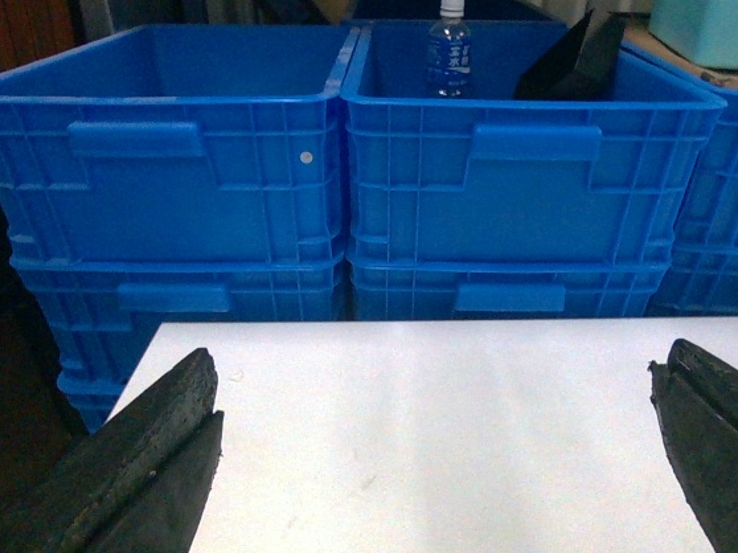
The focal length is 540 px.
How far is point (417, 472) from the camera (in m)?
0.367
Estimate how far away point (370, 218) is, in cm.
47.7
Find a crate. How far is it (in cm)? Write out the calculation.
Position in the image: (486, 176)
Opposite edges: (350, 142), (703, 144)
Span in pixels = √((703 - 350)² + (144 - 142)²) = 353 px
Physical span ≈ 29.3 cm
Distance from the camera = focal length · physical span / span in pixels = 540 · 29.3 / 353 = 44.8 cm
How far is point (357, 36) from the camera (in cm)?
67.5
